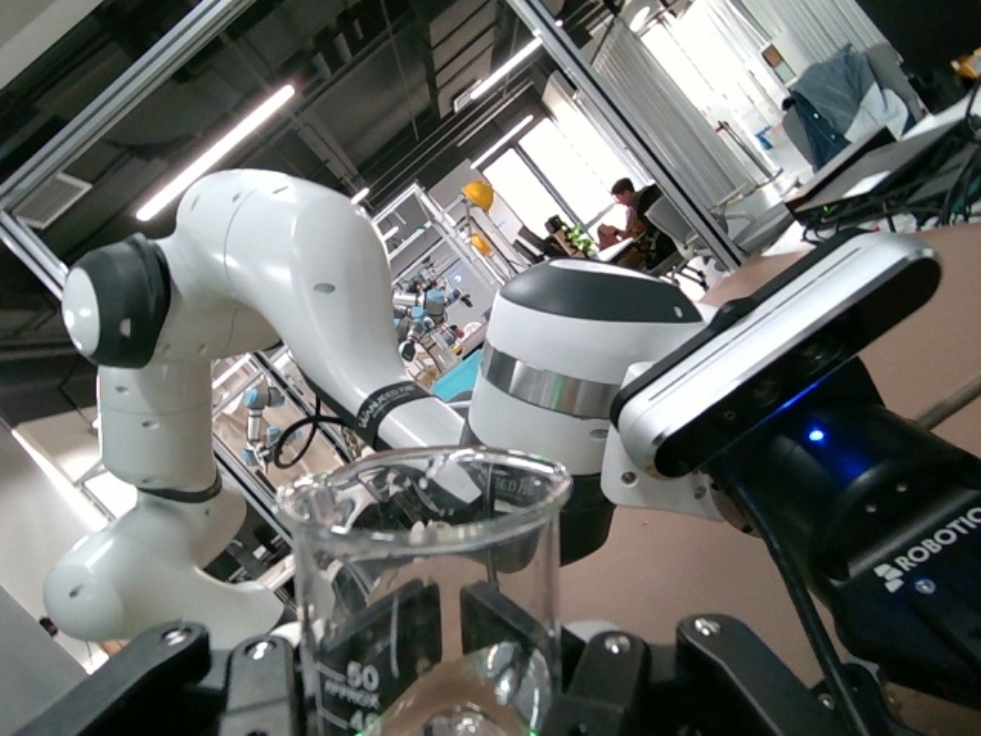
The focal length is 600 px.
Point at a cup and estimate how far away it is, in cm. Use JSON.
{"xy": [426, 548], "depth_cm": 9.4}
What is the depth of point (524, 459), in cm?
12.4
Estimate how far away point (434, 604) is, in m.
0.097
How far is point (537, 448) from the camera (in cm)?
24.8
